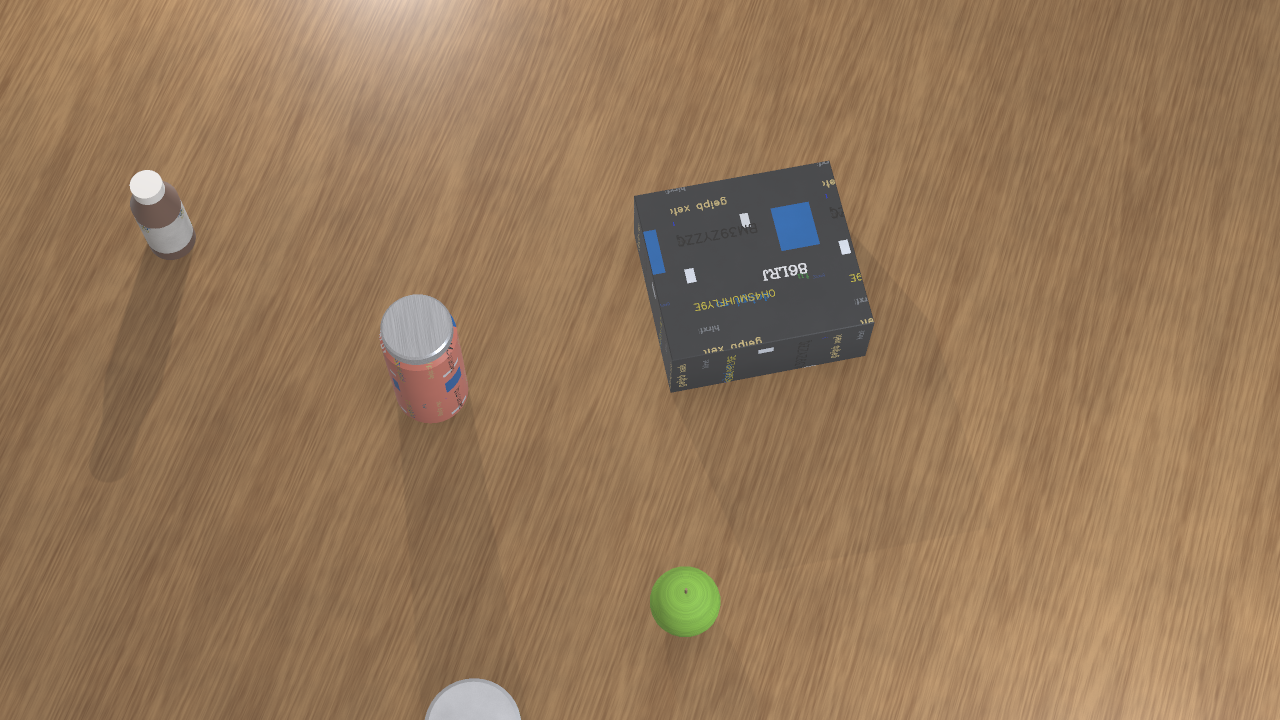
Distance of pixel (662, 336) relative to the bottle @ (161, 216)? Tell me briefly.
Answer: That's roughly 49 cm.
How much distance lies between pixel (461, 531) and the jar @ (424, 358), point to point? Tell me briefly.
Answer: ~19 cm
how far is pixel (290, 114) from the box @ (751, 276) in real life
Tell me briefly.
Answer: Looks like 51 cm.
